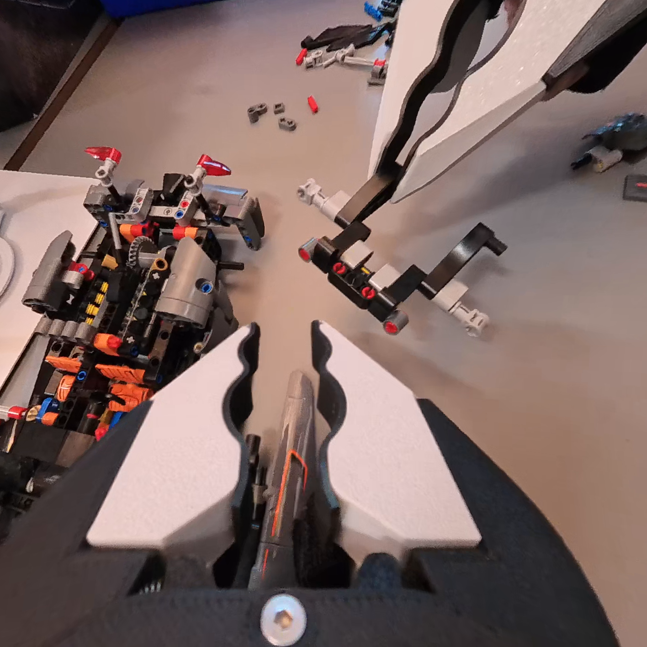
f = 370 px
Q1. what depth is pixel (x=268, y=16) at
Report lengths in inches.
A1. 14.9 in

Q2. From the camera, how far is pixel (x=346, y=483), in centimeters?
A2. 7.0 cm

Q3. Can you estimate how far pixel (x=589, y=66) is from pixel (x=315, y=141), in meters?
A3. 0.172 m

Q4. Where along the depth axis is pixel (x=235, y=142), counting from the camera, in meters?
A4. 0.302 m

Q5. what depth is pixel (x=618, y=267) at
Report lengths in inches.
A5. 8.5 in

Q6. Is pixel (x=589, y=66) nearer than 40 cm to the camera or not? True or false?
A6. true

